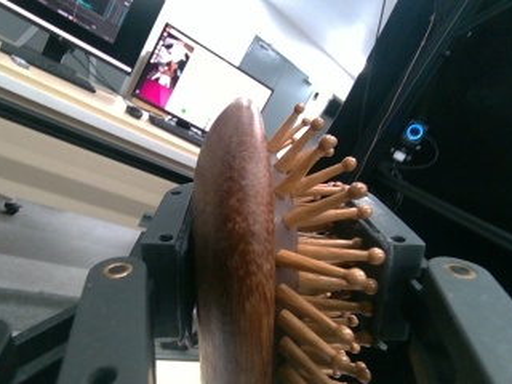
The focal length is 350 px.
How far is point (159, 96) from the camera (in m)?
1.610
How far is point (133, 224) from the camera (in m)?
1.466
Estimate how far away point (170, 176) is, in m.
1.069
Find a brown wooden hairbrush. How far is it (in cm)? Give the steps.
Position in the image: (288, 271)
Edge pixels: (192, 241), (359, 241)
Span in pixels = 359 - 192 = 167 px
Physical span ~ 4.2 cm
Distance = focal length * physical span / span in pixels = 350 * 4.2 / 167 = 8.8 cm
